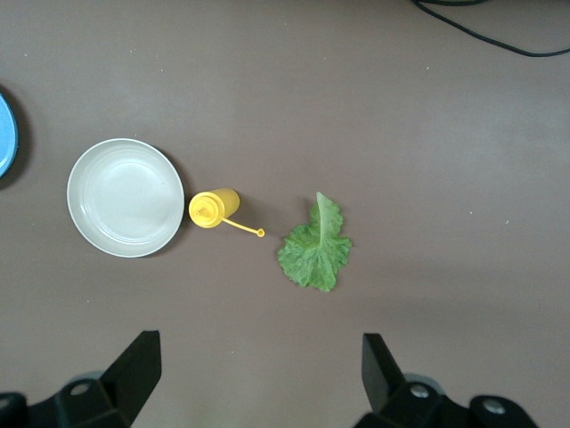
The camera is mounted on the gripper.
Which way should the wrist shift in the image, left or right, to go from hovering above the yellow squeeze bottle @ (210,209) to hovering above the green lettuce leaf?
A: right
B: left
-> A: right
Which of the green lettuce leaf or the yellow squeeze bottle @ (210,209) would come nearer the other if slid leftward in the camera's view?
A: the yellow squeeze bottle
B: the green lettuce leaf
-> B: the green lettuce leaf
